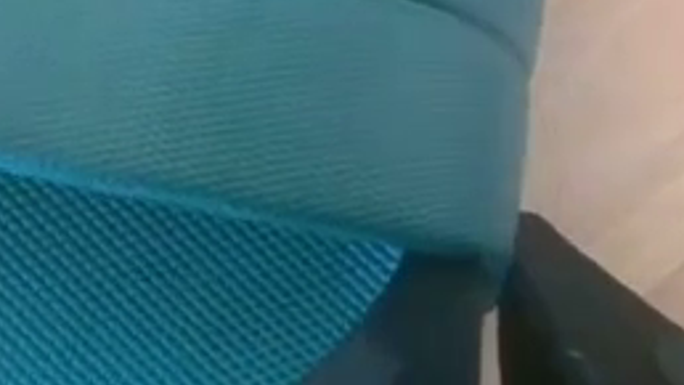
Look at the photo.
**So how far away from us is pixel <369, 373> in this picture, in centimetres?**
The camera is separated from pixel <369, 373> by 6.7 centimetres.

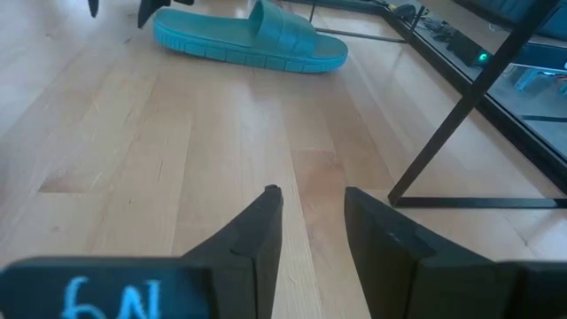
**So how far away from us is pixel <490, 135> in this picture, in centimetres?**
The camera is separated from pixel <490, 135> by 36.5 centimetres.

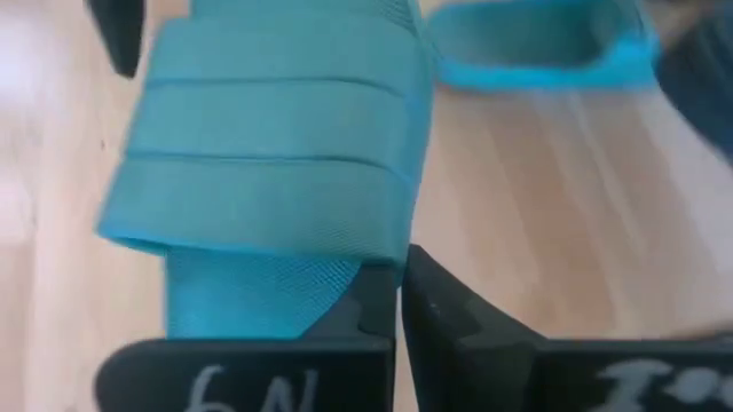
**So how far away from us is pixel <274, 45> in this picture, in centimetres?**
The camera is separated from pixel <274, 45> by 13.5 centimetres.

